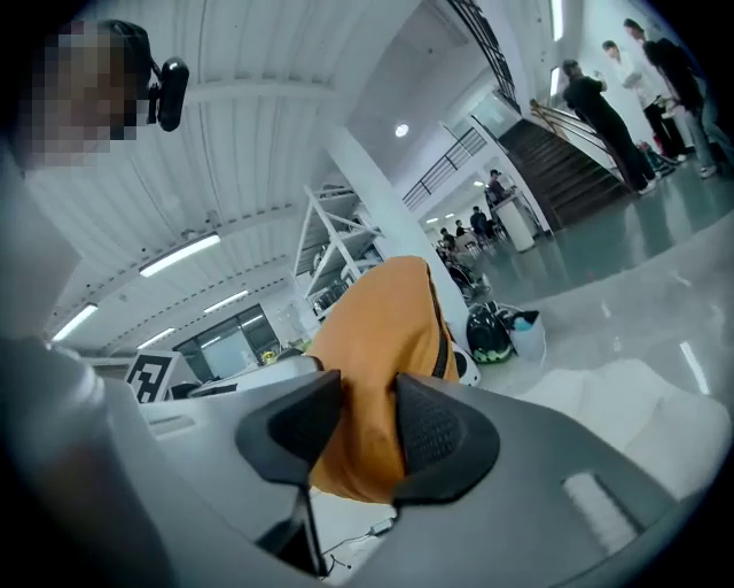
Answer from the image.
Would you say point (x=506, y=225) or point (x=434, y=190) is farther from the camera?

Point (x=434, y=190).

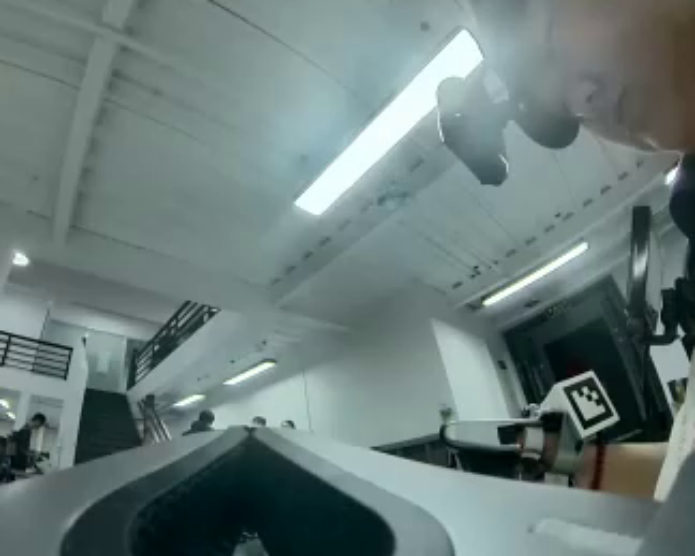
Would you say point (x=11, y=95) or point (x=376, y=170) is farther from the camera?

Point (x=376, y=170).

